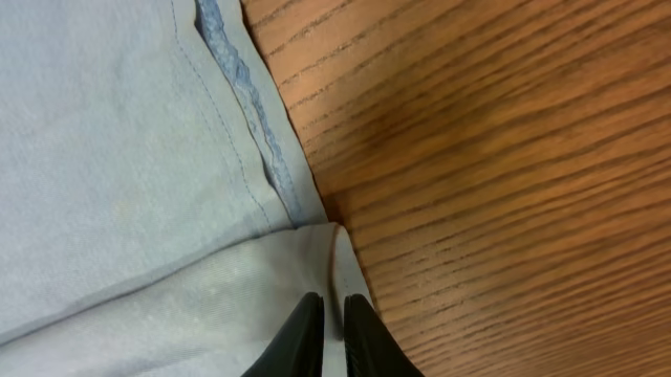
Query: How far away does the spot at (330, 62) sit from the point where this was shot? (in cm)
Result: Close to 12.6 cm.
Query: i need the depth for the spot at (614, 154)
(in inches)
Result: Close to 5.1 in.
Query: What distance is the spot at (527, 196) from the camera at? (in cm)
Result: Its depth is about 13.5 cm.
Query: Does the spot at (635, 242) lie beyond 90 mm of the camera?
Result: Yes
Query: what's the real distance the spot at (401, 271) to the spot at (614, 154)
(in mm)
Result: Around 94 mm, point to point.
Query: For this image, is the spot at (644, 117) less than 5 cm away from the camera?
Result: No
